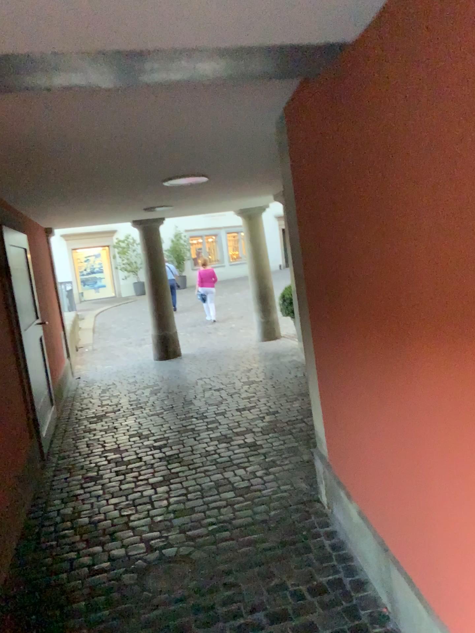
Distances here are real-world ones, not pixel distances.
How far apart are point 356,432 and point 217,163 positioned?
7.80ft

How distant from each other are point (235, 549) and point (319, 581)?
468 mm

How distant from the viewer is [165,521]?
9.37 feet

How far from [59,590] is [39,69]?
2.13 m

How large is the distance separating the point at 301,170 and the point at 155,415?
3286 mm

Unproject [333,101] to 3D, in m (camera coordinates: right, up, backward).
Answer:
(0.33, 0.70, -1.75)

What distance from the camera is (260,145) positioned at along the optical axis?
3230 mm

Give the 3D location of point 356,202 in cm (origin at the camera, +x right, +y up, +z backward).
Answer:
(39, 35, -171)

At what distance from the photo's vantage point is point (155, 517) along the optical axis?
2.93m

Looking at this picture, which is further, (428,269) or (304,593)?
(304,593)

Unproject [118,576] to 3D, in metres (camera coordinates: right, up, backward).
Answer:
(-0.54, -1.23, -2.41)

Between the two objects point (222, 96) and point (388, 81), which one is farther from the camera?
point (222, 96)

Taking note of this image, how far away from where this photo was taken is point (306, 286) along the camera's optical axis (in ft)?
8.35

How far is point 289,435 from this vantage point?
400 centimetres

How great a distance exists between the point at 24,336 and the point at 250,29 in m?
3.41

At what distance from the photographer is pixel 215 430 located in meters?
4.32

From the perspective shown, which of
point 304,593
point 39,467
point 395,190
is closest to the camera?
point 395,190

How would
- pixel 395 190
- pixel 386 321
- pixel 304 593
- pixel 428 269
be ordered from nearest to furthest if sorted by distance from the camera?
pixel 428 269, pixel 395 190, pixel 386 321, pixel 304 593

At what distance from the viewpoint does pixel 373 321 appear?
172 centimetres

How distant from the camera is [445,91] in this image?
1090 mm

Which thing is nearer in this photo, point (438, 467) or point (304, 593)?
point (438, 467)

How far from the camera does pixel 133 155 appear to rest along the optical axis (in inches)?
124

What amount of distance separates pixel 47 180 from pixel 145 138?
1.25 metres
